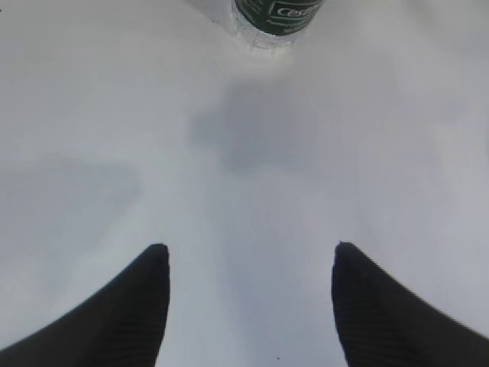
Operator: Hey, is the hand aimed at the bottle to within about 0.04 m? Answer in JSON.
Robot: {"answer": false}
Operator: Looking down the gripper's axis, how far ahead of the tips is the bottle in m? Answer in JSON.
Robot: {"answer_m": 0.126}
